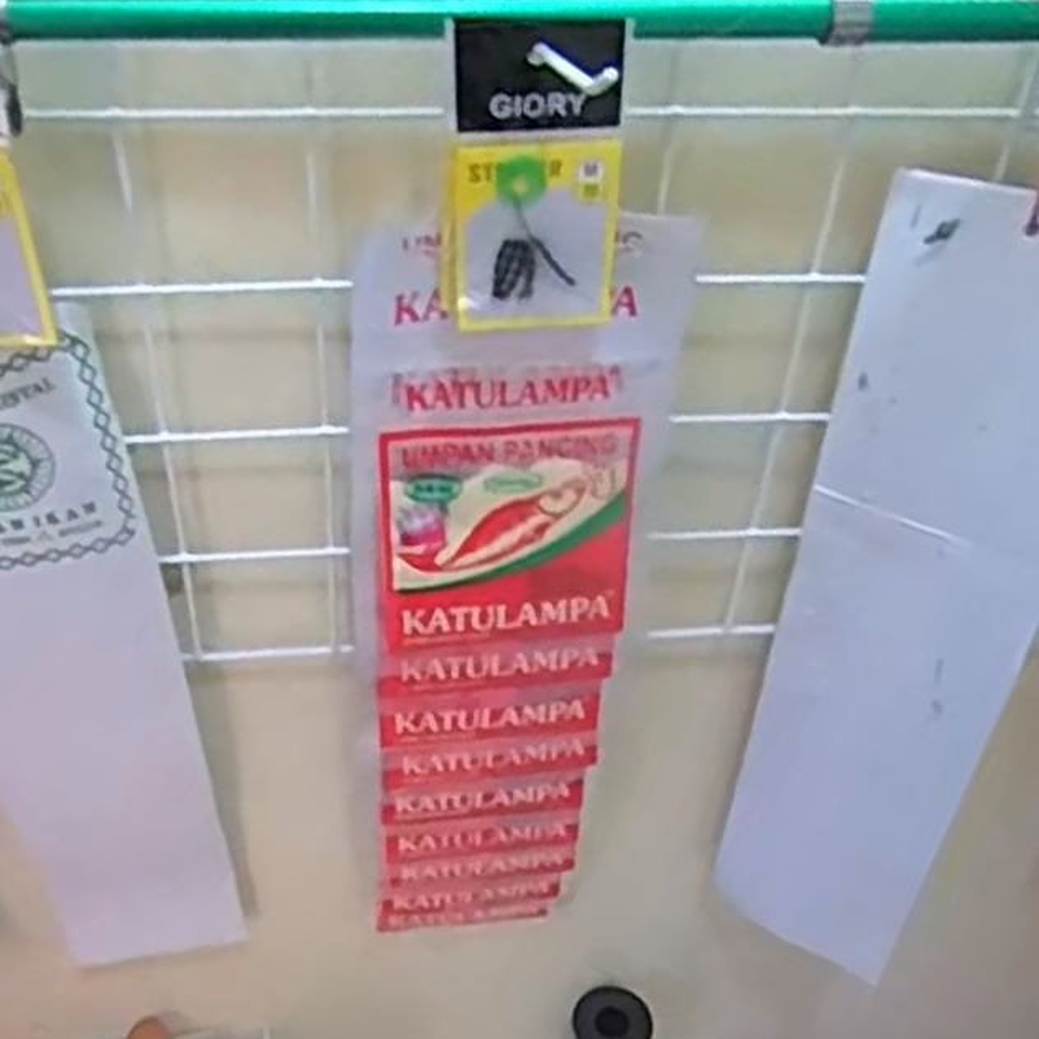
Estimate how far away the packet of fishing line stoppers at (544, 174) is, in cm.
36.9
